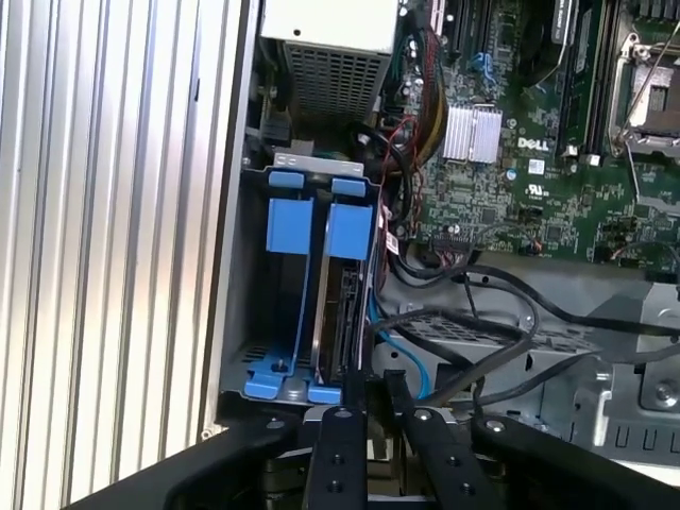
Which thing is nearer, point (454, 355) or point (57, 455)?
point (454, 355)

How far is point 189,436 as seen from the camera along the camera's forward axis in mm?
361

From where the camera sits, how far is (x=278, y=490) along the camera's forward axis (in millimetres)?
99

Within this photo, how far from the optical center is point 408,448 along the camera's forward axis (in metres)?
0.102

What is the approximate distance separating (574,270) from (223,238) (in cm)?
31.0

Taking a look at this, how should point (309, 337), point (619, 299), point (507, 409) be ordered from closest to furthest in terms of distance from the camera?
point (309, 337), point (507, 409), point (619, 299)

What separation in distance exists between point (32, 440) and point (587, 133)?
0.519 metres

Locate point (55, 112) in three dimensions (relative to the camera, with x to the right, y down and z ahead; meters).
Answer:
(-0.235, -0.123, 0.345)

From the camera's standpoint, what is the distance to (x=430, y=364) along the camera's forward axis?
10.57 inches

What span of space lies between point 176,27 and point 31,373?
317 mm

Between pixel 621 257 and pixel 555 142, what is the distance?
0.112 metres

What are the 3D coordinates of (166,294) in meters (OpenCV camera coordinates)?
(-0.148, 0.029, 0.359)

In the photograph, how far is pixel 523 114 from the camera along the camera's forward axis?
34.3 centimetres

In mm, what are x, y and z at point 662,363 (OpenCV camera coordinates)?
(213, 68, 275)

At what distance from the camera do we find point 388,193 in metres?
0.300

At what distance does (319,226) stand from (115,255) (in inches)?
8.81

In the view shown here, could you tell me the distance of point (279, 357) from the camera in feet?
0.871

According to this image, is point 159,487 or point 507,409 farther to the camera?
point 507,409

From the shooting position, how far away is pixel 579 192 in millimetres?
350

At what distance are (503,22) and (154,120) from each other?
0.300 meters

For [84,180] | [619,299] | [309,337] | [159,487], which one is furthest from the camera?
[84,180]

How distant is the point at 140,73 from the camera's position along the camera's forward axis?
13.85 inches

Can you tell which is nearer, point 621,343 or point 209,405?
point 209,405
